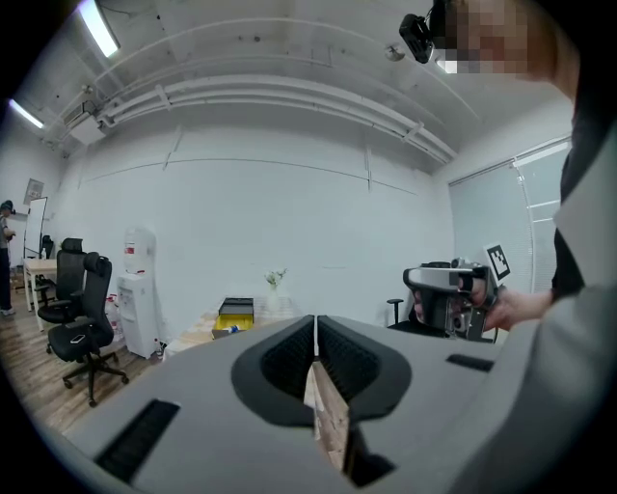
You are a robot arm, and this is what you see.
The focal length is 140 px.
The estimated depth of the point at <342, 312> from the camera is 1.47 meters.
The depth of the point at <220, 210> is 1.30 meters.
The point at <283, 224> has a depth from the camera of 1.42 meters.
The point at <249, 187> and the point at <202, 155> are 0.73 meters apart.
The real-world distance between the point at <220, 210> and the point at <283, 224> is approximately 0.66 meters.
